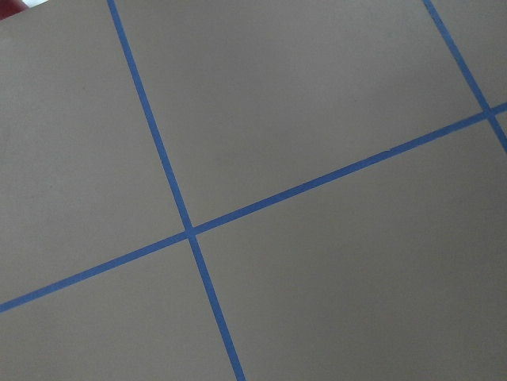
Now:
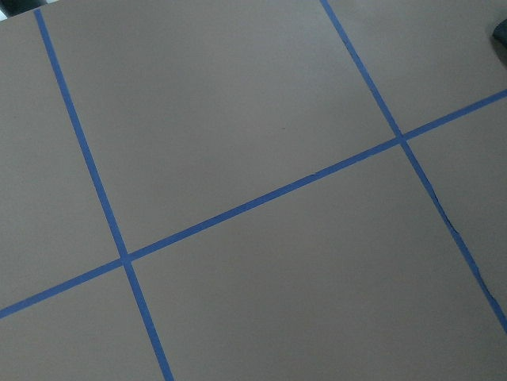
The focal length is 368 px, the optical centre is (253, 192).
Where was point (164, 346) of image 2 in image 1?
[228, 322]
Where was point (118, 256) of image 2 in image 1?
[183, 229]
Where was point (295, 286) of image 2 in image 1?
[366, 269]
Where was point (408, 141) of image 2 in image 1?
[497, 116]
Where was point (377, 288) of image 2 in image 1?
[456, 275]
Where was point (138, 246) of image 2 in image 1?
[203, 220]
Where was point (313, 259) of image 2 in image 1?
[386, 241]
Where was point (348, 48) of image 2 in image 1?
[430, 12]
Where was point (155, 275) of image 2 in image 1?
[220, 249]
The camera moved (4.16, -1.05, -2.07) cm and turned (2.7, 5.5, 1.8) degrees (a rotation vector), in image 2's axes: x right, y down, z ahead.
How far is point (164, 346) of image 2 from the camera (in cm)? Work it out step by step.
Match in image 1: (228, 322)
Lens distortion: small
With the camera's turn undone = (228, 322) rotated by (-2.7, -5.5, -1.8) degrees = (196, 345)
Shift in x = 196 − 164 = 32 px
Pixels from centre = 196 − 253 = -57 px
Depth = (focal length × move right − pixels from centre × move ahead) / shift = (368 × 4.16 − (-57) × (-2.07)) / 32 = (1530.88 − 117.99) / 32 = 1412.89 / 32 = 44.2 cm
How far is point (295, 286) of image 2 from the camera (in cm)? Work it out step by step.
Match in image 1: (366, 269)
Lens distortion: small
With the camera's turn undone = (366, 269) rotated by (-2.7, -5.5, -1.8) degrees = (332, 282)
Shift in x = 332 − 295 = 37 px
Pixels from centre = 332 − 253 = 79 px
Depth = (focal length × move right − pixels from centre × move ahead) / shift = (368 × 4.16 − 79 × (-2.07)) / 37 = (1530.88 − (-163.53)) / 37 = 1694.41 / 37 = 45.8 cm
